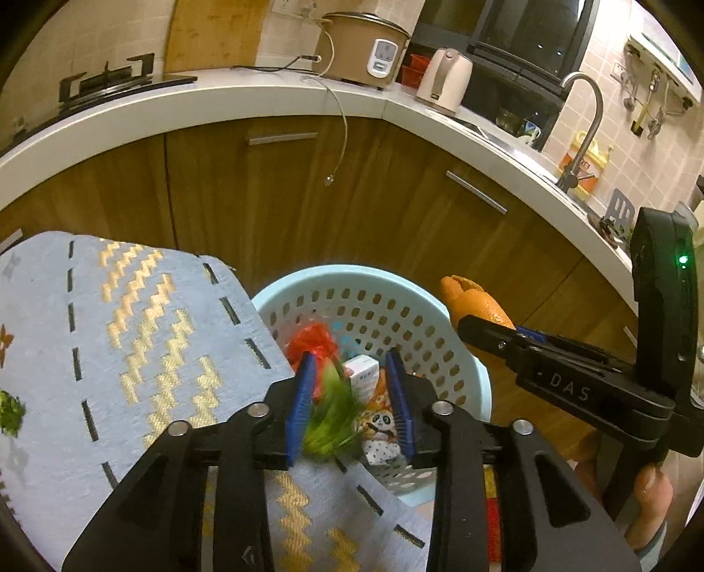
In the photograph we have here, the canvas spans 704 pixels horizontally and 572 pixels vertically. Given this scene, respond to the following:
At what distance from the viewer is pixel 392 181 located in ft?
1.94

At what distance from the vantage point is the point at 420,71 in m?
0.79

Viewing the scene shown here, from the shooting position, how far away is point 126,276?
0.15 metres

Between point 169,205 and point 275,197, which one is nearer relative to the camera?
point 169,205

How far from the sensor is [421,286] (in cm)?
67.1

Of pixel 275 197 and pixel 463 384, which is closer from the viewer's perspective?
pixel 463 384

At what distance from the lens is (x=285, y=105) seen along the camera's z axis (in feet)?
1.11

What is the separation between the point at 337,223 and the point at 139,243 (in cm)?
51.7

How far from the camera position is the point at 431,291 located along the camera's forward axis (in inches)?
25.94

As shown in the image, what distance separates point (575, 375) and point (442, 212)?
524 mm

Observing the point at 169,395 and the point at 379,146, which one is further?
the point at 379,146

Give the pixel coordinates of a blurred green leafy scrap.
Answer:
[332,414]

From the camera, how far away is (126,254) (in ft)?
0.54

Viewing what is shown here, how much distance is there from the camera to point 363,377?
39.0cm

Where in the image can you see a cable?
(346, 132)

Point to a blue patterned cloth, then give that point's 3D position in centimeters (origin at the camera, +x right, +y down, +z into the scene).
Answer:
(132,333), at (-14.2, 2.7, 13.1)

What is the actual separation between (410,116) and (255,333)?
0.52 m

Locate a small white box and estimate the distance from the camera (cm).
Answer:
[361,373], 38.7 cm

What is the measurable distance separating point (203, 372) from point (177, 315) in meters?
0.05

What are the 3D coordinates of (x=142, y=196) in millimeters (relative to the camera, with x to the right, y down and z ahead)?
(-286, -131, 272)

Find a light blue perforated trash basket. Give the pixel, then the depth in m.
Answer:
(477,375), 0.270 m

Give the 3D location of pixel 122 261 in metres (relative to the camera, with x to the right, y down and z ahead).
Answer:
(-0.186, -0.025, 0.160)
